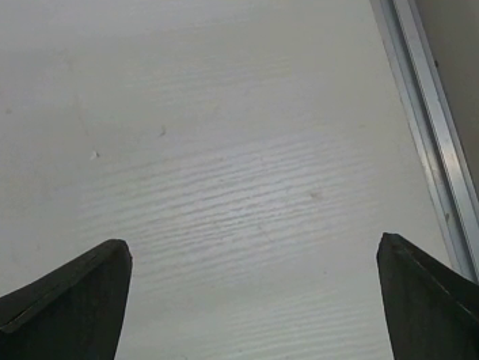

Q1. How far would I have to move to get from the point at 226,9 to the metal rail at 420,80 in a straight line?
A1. 12.9 cm

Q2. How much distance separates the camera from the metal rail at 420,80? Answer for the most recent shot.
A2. 33.1 cm

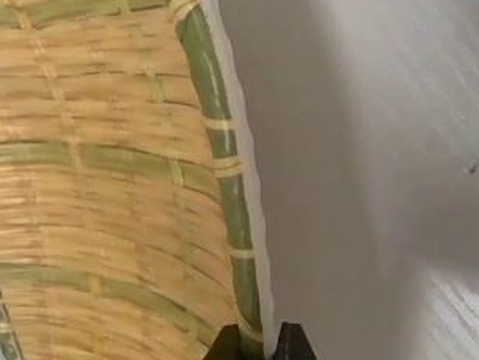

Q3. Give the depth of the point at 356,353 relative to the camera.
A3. 17.7 cm

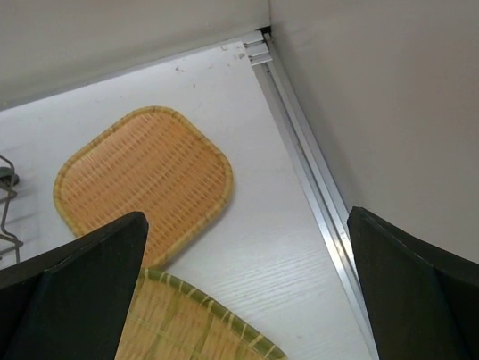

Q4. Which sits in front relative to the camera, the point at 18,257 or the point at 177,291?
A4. the point at 177,291

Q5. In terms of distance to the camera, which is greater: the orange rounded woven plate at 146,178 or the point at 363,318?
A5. the orange rounded woven plate at 146,178

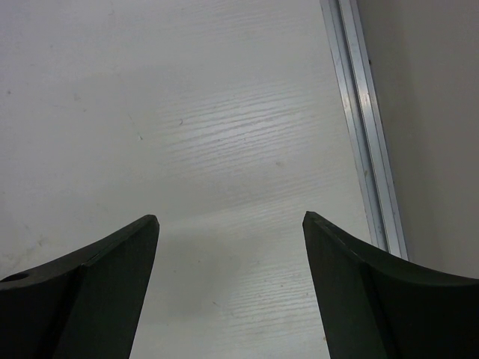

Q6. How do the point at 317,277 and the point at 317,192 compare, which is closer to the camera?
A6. the point at 317,277

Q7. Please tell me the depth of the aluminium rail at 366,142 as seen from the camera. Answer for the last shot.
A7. 27.4 cm

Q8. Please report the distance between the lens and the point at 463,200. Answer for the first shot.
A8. 31.6 cm

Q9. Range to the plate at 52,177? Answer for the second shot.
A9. 21.1 cm

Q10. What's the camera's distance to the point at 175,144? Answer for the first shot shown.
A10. 30.0 cm

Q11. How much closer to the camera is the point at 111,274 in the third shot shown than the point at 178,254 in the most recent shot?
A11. 14.0 cm

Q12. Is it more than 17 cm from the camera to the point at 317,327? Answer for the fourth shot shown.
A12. yep

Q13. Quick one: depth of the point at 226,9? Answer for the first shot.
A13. 32.3 cm

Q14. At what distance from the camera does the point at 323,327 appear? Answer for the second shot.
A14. 18.1 cm

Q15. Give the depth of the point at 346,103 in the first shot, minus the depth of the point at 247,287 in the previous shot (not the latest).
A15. -9.7 cm

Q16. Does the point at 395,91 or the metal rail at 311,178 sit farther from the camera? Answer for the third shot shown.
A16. the metal rail at 311,178

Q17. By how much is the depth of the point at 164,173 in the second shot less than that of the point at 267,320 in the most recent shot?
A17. 7.3 cm

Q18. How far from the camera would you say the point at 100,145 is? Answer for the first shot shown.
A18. 29.9 cm

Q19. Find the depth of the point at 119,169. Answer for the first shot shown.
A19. 29.6 cm

